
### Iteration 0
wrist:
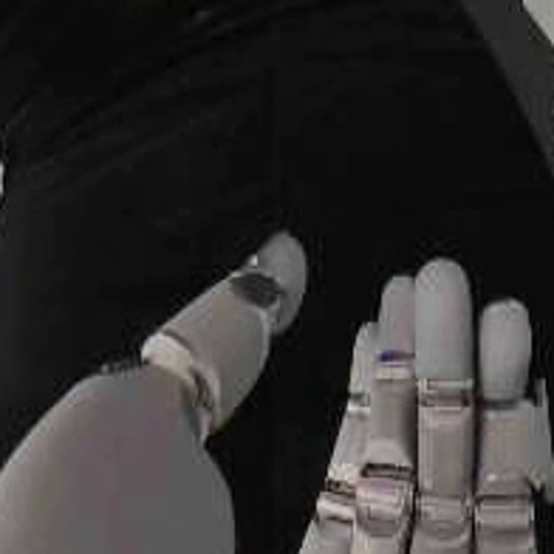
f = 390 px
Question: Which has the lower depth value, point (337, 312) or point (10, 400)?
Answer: point (337, 312)

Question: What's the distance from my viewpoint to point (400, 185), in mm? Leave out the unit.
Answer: 682

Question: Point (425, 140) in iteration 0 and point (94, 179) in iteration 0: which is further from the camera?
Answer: point (94, 179) in iteration 0


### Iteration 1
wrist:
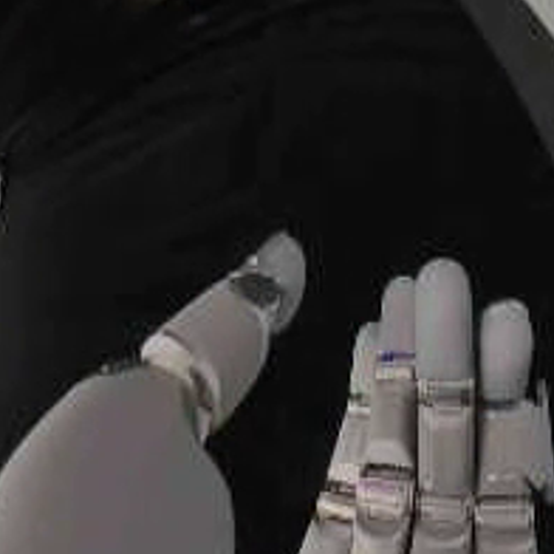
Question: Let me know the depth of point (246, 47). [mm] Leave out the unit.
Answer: 1032

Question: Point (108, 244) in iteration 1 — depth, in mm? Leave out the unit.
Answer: 947

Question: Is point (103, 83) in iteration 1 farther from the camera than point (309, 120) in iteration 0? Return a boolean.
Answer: true

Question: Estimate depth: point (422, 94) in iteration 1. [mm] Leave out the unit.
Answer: 737

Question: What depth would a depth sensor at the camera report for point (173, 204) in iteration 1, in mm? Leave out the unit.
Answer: 896

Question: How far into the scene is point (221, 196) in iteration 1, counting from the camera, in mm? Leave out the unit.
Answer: 842

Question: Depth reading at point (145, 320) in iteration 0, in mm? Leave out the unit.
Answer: 788

